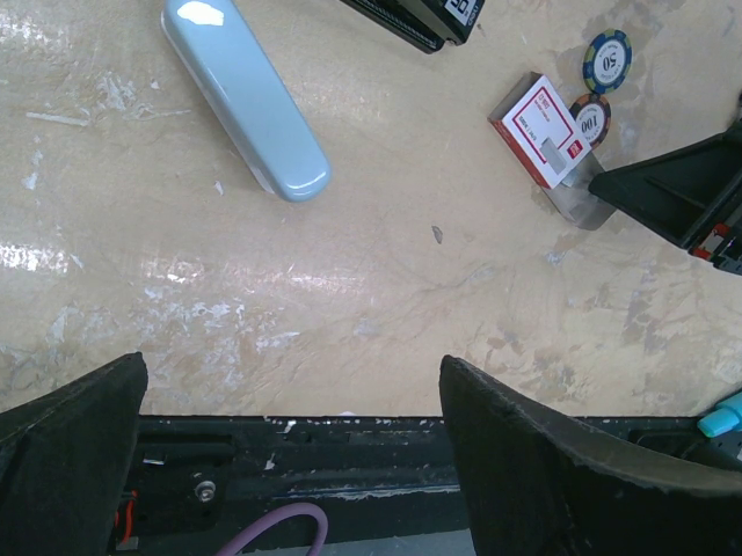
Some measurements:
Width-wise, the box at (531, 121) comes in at 0.042 meters.
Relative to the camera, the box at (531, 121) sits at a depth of 0.306 meters.
